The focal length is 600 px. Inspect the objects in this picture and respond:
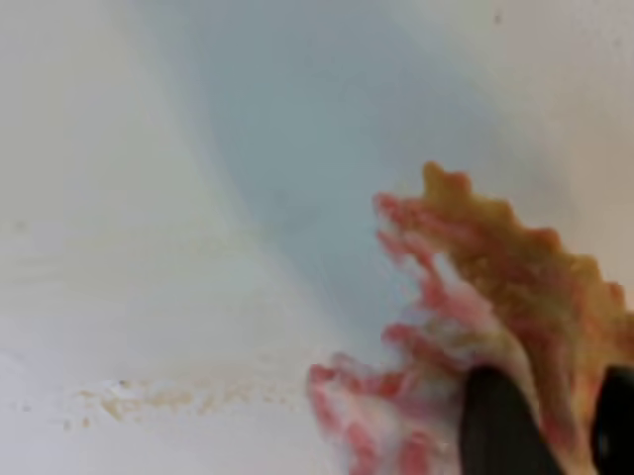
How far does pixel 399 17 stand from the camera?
0.194 meters

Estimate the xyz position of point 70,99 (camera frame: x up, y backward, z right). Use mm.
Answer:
(51, -199, -77)

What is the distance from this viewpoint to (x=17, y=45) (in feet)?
0.650

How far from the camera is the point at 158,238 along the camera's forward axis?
0.202m

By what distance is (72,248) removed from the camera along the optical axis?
8.00 inches

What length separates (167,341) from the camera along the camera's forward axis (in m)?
0.205

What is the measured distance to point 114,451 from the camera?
209mm

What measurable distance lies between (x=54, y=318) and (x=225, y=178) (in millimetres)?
75

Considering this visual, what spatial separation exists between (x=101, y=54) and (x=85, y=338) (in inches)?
3.72

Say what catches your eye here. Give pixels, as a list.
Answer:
- rag (475, 306)

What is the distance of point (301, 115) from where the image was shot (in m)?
0.197

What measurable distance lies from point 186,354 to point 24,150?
8.6cm

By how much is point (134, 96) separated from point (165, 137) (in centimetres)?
1.6

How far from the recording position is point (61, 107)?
0.199 m

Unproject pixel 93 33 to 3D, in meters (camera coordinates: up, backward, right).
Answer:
(0.072, -0.197, -0.069)
